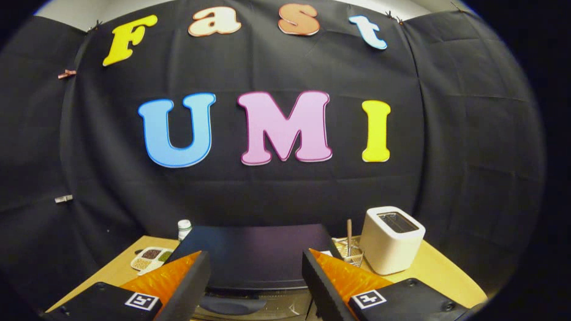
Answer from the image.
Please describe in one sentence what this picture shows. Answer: A wide-angle view past two black and orange gripper fingers shows a desk with a dark panel and a white box-shaped appliance, in front of a black cloth bearing colourful letters that spell "Fast UMI".
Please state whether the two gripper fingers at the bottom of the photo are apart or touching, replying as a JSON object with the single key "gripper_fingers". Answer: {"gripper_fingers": "apart"}
So how far away from us is the spot at <156, 157> in this picture, in millimetres? Reply in plain English. Answer: The spot at <156, 157> has a depth from the camera of 617 millimeters.
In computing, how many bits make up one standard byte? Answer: Eight bits
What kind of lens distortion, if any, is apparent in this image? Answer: Fisheye distortion with dark, curved corners
Camera distance of the white slot toaster @ <391, 239>, in millimetres? Reply in plain English. Answer: Relative to the camera, the white slot toaster @ <391, 239> sits at a depth of 429 millimeters.
